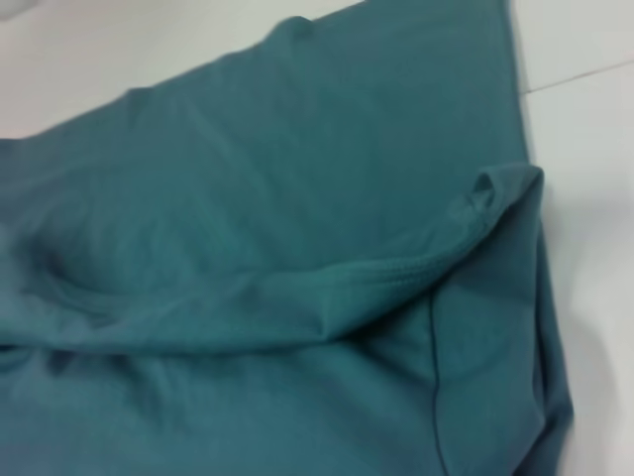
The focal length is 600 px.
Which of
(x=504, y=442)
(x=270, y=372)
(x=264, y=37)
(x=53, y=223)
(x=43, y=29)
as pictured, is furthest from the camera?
(x=43, y=29)

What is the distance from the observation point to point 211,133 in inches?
18.50

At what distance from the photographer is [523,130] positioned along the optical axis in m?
0.327

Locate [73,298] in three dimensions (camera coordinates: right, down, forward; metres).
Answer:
(-0.163, 0.039, 0.398)

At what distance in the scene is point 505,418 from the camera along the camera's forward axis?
233mm

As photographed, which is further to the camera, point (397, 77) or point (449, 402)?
point (397, 77)

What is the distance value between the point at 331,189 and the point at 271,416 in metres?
0.147

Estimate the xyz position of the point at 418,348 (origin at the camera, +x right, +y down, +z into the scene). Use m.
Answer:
(0.043, 0.048, 0.269)

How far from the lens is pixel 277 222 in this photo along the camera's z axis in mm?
367

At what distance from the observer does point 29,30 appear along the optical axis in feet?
3.015

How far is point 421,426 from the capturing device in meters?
0.242

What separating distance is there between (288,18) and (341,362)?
0.373m

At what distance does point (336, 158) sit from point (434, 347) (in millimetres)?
159

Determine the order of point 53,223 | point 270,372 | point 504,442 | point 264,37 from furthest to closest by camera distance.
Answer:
point 264,37 > point 53,223 > point 270,372 > point 504,442

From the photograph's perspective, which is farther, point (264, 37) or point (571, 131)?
point (264, 37)

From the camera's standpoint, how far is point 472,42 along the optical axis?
400 millimetres

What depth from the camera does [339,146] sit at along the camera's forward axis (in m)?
0.390

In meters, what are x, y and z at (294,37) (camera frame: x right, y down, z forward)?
(-0.023, -0.173, 0.515)

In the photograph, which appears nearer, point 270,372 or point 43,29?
point 270,372

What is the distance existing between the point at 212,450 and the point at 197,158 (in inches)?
9.53

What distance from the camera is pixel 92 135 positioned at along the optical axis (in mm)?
558

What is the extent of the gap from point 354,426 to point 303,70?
30.6 centimetres

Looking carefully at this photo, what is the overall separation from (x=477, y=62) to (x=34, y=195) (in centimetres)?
38.3
